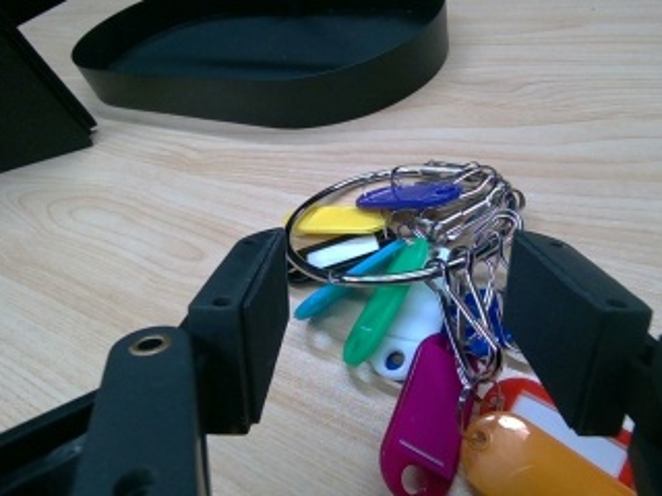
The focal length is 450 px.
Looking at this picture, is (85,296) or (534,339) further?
(85,296)

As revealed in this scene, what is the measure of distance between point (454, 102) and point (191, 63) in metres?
0.222

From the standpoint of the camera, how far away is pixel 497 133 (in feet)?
0.690

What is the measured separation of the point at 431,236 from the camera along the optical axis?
0.152 meters

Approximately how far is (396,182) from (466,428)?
112 mm

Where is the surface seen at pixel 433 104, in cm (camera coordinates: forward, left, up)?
(24.0, -5.6, 7.8)

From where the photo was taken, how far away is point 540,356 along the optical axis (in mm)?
85

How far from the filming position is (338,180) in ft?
0.706

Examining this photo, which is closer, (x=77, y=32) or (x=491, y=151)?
(x=491, y=151)

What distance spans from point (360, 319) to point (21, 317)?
156mm

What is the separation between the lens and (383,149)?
223 millimetres

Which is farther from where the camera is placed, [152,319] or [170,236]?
[170,236]

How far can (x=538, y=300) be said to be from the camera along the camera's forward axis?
84mm

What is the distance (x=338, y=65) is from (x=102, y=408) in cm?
27.8

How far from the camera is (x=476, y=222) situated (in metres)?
0.151

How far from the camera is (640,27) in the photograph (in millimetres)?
243

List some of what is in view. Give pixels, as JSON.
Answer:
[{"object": "key ring", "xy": [389, 222]}]

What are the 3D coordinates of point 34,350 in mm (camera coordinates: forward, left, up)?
(190, 120, -42)
